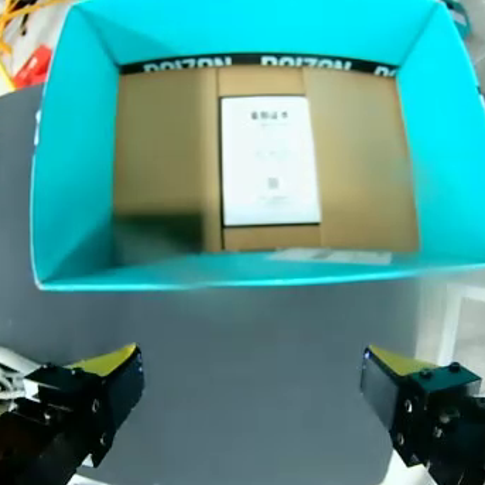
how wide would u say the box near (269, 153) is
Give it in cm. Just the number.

11

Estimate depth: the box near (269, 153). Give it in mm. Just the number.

344

